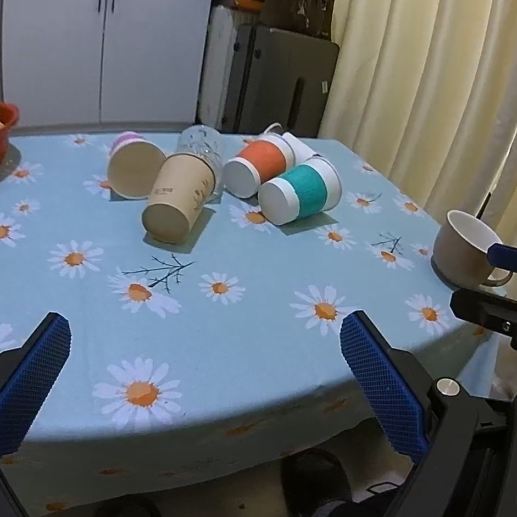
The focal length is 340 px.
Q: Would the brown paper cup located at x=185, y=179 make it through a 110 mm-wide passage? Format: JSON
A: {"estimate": true}
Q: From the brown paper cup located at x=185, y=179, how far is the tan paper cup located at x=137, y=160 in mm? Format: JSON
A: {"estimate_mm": 77}
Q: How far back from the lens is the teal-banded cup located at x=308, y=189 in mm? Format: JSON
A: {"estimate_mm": 391}
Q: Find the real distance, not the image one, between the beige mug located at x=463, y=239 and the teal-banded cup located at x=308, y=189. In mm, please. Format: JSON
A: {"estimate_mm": 206}
